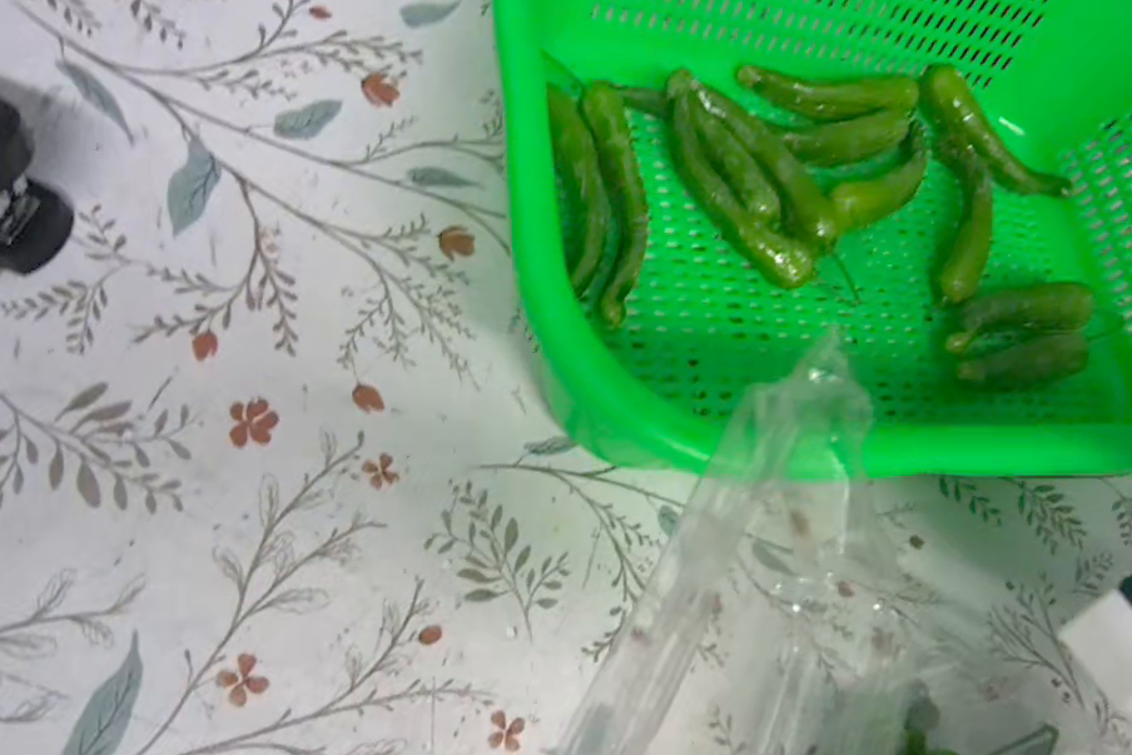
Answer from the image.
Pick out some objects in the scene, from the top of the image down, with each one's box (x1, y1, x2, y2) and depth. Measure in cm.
- green chili pepper: [738, 65, 919, 120], 41.2 cm
- green chili pepper: [919, 65, 1073, 197], 43.4 cm
- green chili pepper: [667, 70, 781, 227], 36.8 cm
- green chili pepper: [581, 81, 649, 329], 35.2 cm
- green chili pepper: [695, 84, 839, 252], 36.8 cm
- green chili pepper: [546, 85, 611, 302], 34.1 cm
- green chili pepper: [671, 94, 815, 289], 35.9 cm
- green chili pepper: [779, 109, 912, 168], 40.6 cm
- green chili pepper: [937, 129, 996, 304], 39.8 cm
- green chili pepper: [828, 133, 929, 235], 38.5 cm
- green chili pepper: [945, 282, 1096, 354], 40.2 cm
- green chili pepper: [958, 331, 1089, 388], 39.3 cm

